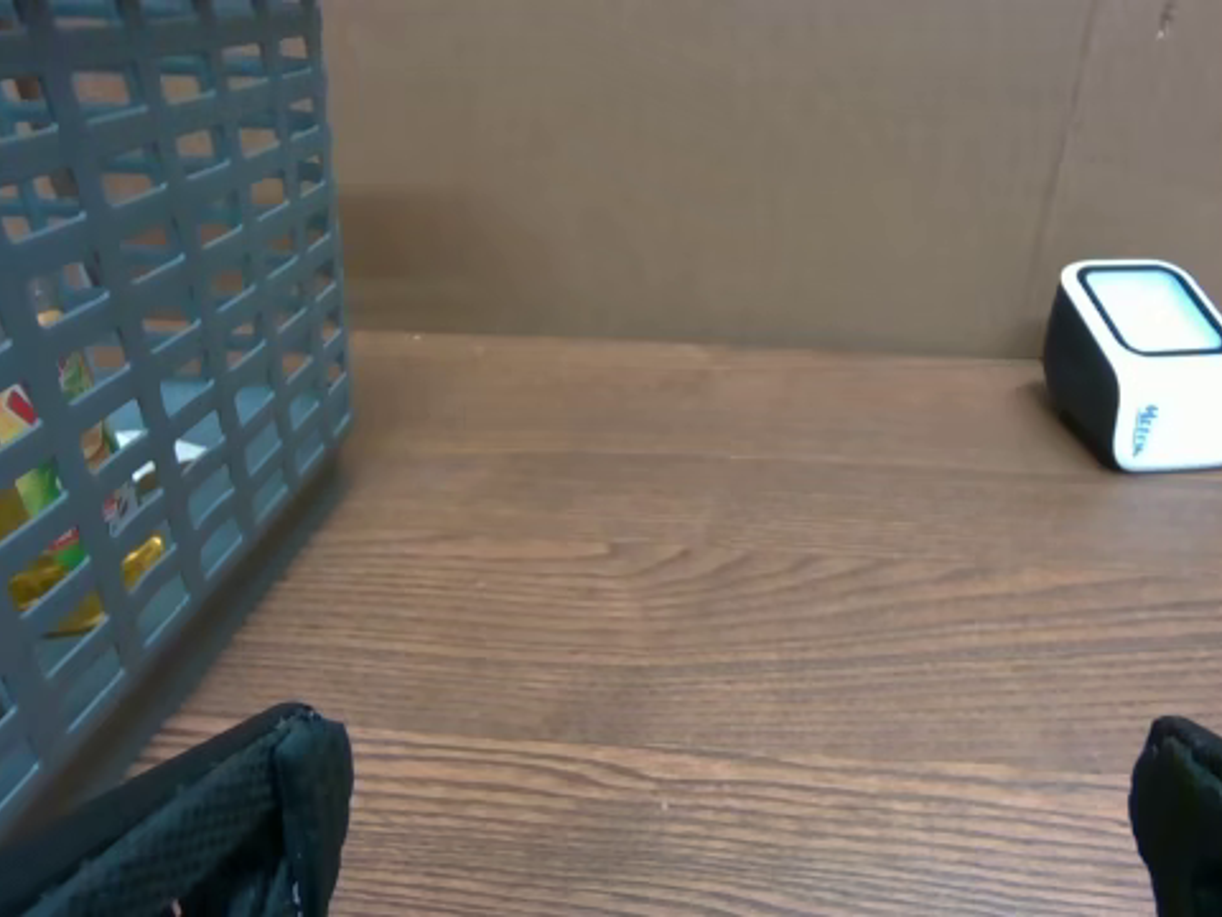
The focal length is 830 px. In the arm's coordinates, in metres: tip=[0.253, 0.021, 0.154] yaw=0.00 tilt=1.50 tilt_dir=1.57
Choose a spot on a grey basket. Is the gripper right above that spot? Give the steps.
Grey basket: pixel (123, 126)
Where the gripper would land: below the picture
Offset right in the picture ≈ -0.177 m
Offset up in the picture ≈ 0.185 m
Picture right, in the arm's axes = (cos(yaw), sin(yaw)) = (cos(0.00), sin(0.00)) = (1.000, 0.000)
Picture up, in the arm's axes = (-sin(yaw), cos(yaw)) = (0.000, 1.000)
Move = offset right × picture right + offset up × picture up = -0.177 × (1.000, 0.000) + 0.185 × (0.000, 1.000) = (-0.177, 0.185) m
New position = tip + move = (0.253, 0.021) + (-0.177, 0.185) = (0.076, 0.206) m
Distance to move = √((-0.177)² + 0.185²) = 0.256 m
Lined up (within 0.02 m)? 0.256 ≥ 0.02, so no
